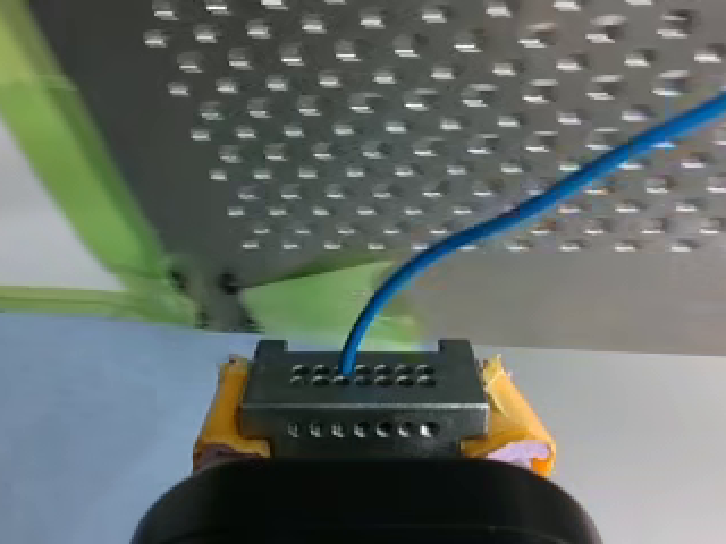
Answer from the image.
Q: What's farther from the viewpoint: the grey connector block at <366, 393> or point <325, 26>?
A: The more distant is point <325, 26>.
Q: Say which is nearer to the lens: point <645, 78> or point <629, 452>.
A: Point <645, 78> is closer.
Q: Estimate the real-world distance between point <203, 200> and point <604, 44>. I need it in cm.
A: 17.4 centimetres or so.
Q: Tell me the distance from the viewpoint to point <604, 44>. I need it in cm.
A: It's roughly 21.6 centimetres from the lens.
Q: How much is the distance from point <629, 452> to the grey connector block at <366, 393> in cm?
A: Roughly 33.0 centimetres in a straight line.
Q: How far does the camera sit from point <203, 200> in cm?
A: Point <203, 200> sits about 30.2 centimetres away.
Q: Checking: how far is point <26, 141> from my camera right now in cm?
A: Somewhere near 29.8 centimetres.
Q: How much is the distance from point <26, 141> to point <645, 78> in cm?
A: Roughly 24.9 centimetres in a straight line.
